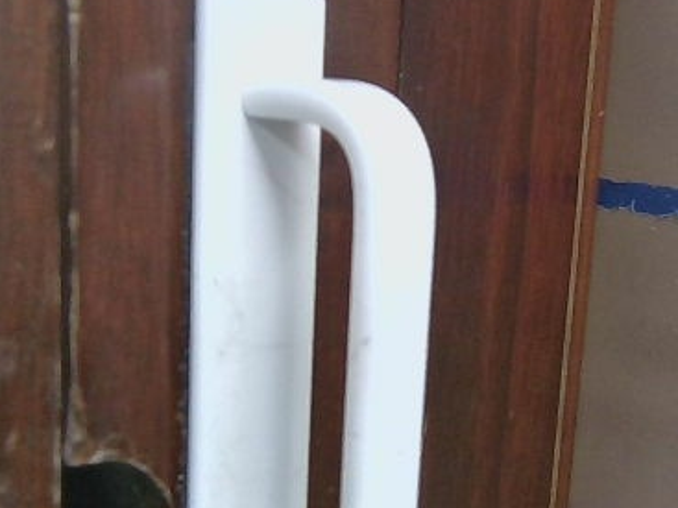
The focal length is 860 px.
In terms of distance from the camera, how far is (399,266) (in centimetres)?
13.2

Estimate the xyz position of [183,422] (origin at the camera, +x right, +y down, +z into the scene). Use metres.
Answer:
(-0.026, 0.029, 0.150)

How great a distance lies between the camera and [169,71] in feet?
0.447

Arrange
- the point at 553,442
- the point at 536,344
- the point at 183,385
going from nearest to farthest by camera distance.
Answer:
1. the point at 183,385
2. the point at 536,344
3. the point at 553,442

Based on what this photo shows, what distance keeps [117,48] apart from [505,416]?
0.166m

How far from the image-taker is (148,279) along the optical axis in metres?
0.140

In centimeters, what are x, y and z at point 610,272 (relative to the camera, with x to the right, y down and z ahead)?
(9.0, 0.6, 27.8)

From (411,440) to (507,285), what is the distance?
4.21 inches

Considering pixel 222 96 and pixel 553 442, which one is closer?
pixel 222 96

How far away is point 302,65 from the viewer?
0.496 ft

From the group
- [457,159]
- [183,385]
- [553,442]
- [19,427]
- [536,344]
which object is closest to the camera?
[19,427]

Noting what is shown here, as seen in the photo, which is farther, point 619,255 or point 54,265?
point 619,255

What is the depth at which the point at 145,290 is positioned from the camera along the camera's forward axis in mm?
139

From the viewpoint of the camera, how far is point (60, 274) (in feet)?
0.418

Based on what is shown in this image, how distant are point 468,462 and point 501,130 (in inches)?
3.64

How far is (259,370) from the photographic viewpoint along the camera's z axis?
15.5 centimetres

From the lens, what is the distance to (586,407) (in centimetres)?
28.8

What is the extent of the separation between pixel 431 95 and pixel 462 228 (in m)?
0.038

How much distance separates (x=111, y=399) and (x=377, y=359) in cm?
4.2

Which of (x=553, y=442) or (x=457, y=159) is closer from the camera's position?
(x=457, y=159)

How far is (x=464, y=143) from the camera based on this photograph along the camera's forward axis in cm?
21.0

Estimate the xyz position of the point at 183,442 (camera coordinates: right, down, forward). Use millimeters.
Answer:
(-26, 32, 151)

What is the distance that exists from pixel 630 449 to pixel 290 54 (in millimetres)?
195
